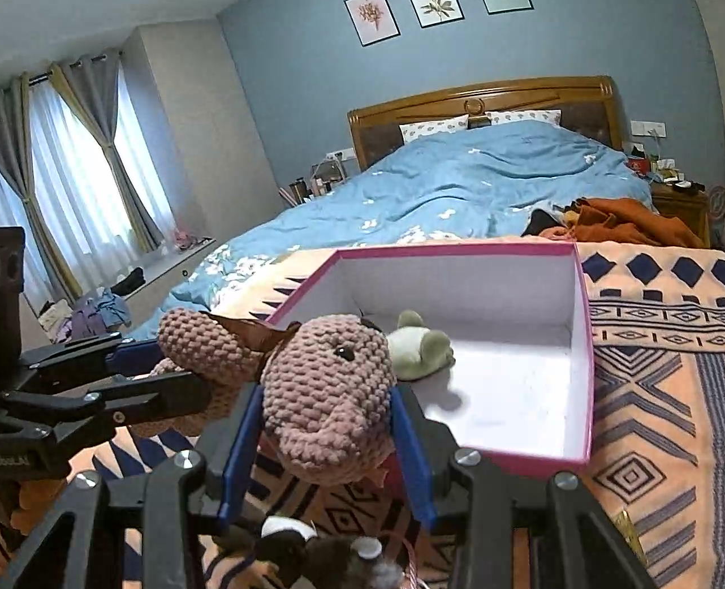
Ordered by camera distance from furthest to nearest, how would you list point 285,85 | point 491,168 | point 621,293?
point 285,85 > point 491,168 > point 621,293

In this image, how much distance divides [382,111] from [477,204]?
1.44 m

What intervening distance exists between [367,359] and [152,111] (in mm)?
2867

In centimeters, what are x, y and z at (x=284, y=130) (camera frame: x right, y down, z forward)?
(-61.8, -137.7, 262.7)

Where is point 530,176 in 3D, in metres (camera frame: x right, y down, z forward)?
(0.732, -0.502, 1.312)

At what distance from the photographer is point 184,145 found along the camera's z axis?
217.4cm

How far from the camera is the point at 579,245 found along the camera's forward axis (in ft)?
1.58

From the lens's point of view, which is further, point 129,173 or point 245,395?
point 129,173

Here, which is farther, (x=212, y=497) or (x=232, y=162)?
(x=232, y=162)

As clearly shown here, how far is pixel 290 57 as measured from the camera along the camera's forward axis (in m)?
2.21

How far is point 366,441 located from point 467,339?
31.5 centimetres

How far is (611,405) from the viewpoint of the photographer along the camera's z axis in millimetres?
251

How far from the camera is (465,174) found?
1.32 metres

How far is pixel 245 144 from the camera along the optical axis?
8.674ft

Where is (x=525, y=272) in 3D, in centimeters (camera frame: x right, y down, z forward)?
(17.4, -2.3, 34.1)

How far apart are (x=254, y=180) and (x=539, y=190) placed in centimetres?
233.7

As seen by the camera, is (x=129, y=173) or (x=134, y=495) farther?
(x=129, y=173)

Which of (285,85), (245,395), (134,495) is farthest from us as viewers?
(285,85)

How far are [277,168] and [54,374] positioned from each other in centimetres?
302.3

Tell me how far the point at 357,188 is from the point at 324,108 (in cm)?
106.4

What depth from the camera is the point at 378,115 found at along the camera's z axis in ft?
7.01

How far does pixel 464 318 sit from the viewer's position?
0.41m

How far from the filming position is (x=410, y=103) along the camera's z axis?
198.7 cm
